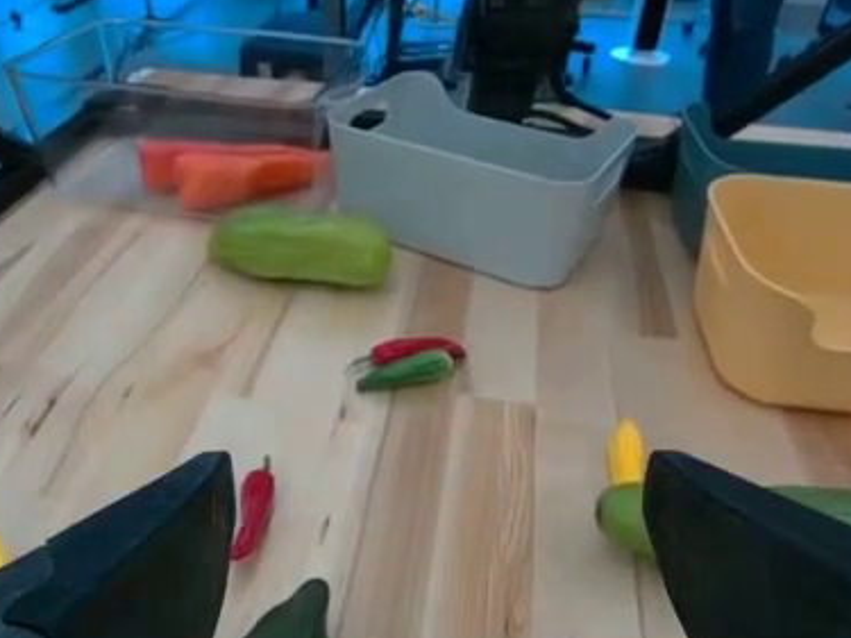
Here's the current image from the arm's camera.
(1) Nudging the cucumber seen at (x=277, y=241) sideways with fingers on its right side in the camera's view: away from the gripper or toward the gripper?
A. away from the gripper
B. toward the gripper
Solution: A
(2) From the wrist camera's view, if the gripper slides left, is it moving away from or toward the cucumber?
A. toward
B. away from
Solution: A
